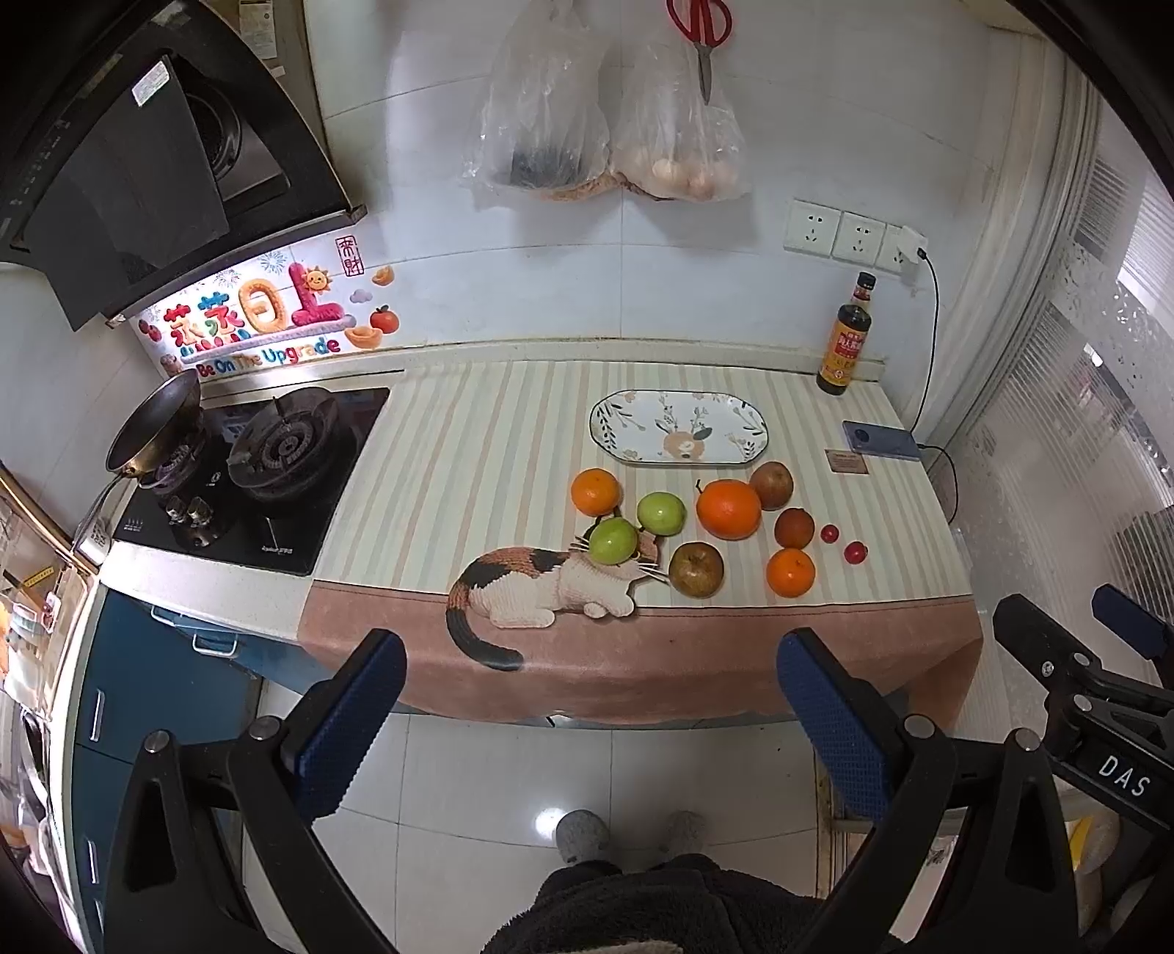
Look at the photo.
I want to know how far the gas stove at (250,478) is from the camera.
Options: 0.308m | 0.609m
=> 0.609m
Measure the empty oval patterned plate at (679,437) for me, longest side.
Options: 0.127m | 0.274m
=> 0.274m
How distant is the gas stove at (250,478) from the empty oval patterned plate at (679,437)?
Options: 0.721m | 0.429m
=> 0.721m
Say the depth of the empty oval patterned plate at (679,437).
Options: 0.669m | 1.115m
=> 0.669m
